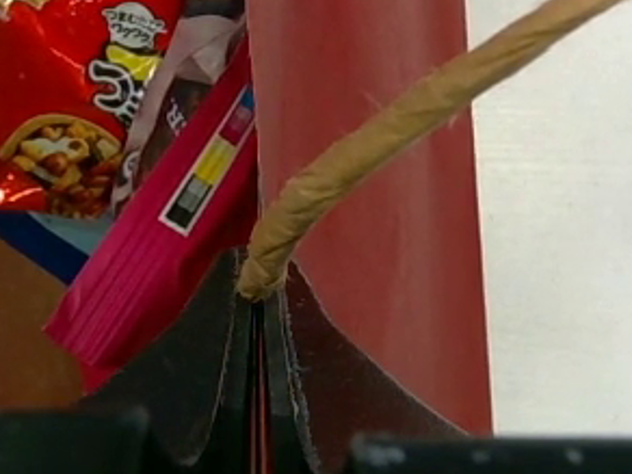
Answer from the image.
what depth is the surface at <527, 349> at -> 16.2 inches
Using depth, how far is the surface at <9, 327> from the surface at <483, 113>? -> 9.3 inches
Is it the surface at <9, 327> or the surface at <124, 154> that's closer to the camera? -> the surface at <124, 154>
